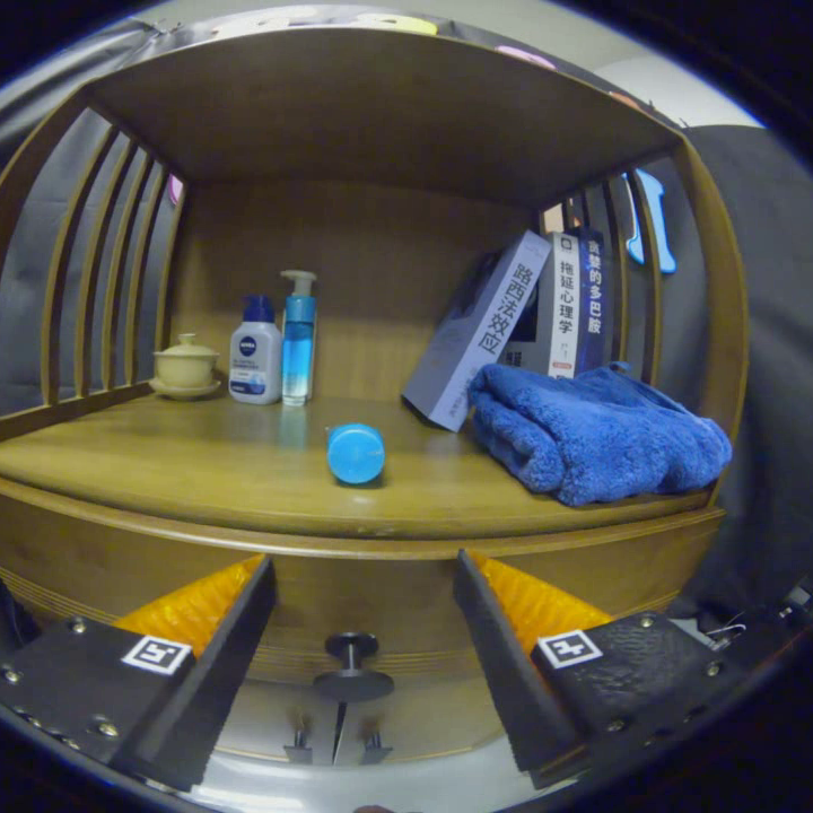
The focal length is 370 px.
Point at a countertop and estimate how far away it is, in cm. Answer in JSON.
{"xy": [221, 474], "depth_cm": 19.8}
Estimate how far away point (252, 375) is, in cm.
40.4
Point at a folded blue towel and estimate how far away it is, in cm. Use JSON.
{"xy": [594, 435], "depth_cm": 17.5}
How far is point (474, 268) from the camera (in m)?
0.457
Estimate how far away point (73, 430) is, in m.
0.237
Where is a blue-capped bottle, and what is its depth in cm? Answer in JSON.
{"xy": [358, 453], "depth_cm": 19.5}
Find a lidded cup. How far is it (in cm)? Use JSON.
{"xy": [185, 367], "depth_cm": 38.5}
